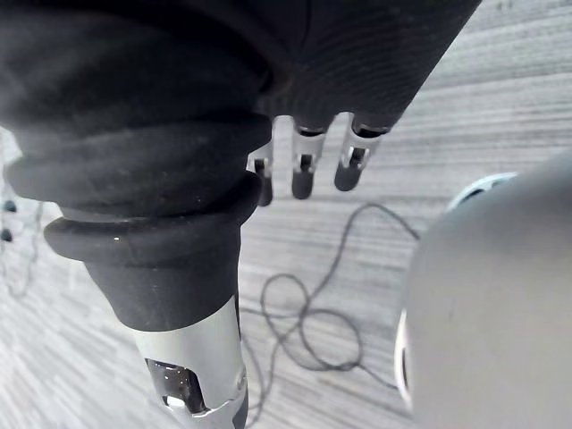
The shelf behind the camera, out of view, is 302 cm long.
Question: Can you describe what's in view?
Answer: A black and silver robotic hand is seen close up above a streaky grey surface, with a dark tangled cable and a smooth grey rounded object on the right.

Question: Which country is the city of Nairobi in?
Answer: Kenya.

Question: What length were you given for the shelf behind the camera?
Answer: 302 cm.

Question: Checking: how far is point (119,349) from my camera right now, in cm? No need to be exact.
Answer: Close to 110 centimeters.

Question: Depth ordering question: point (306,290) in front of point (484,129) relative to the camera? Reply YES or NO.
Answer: NO.

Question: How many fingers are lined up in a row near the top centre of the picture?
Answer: There are three fingers in that row.

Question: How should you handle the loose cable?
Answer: Lift it gently and avoid pulling loops tight.

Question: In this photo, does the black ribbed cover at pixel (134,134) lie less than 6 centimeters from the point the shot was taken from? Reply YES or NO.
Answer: YES.

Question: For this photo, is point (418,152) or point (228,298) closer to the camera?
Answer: The closer one is point (228,298).

